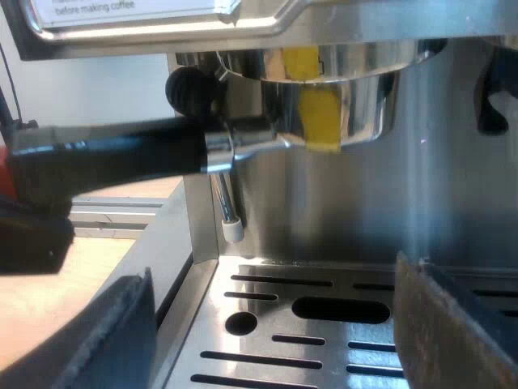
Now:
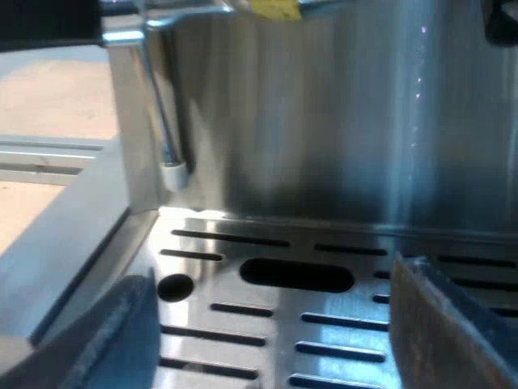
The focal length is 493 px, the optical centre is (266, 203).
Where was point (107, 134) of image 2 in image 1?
[155, 191]
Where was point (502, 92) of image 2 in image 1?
[499, 155]
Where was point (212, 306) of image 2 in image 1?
[272, 338]
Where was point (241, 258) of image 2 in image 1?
[292, 297]
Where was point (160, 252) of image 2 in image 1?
[224, 294]
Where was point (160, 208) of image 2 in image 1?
[219, 257]
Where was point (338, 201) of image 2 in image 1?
[370, 246]
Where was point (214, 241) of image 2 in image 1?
[267, 284]
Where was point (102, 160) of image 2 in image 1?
[162, 217]
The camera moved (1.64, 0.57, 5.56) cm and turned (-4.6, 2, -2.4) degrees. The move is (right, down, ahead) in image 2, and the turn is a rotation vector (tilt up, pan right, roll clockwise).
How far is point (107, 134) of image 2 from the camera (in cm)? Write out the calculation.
In image 1: (155, 191)
Lens distortion: small
Without the rotation = (155, 191) rotated by (4.6, -2, 2.4) degrees = (138, 146)
Disparity in x = 138 - 107 = 31 px
Pixels from centre = 138 - 266 = -128 px
Depth = (focal length * move right - pixels from centre * move ahead) / disparity = (493 * 1.64 - (-128) * 5.56) / 31 = (808.52 - (-711.68)) / 31 = 1520.2 / 31 = 49.0 cm
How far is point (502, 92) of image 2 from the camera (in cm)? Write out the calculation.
In image 1: (499, 155)
Lens distortion: small
Without the rotation = (499, 155) rotated by (4.6, -2, 2.4) degrees = (483, 125)
Disparity in y = 125 - 92 = 33 px
Pixels from centre = 125 - 203 = -78 px
Depth = (focal length * move down - pixels from centre * move ahead) / disparity = (493 * 0.57 - (-78) * 5.56) / 33 = (281.01 - (-433.68)) / 33 = 714.69 / 33 = 21.7 cm
